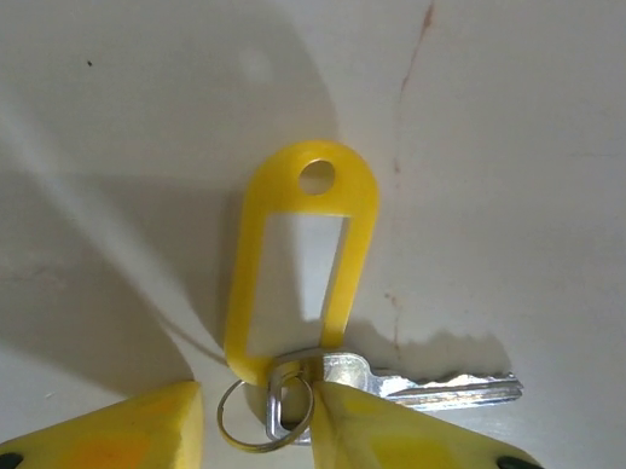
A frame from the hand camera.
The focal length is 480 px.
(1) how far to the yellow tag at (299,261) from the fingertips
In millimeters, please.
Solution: 32 millimeters.
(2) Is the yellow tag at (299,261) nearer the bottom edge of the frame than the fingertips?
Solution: No.
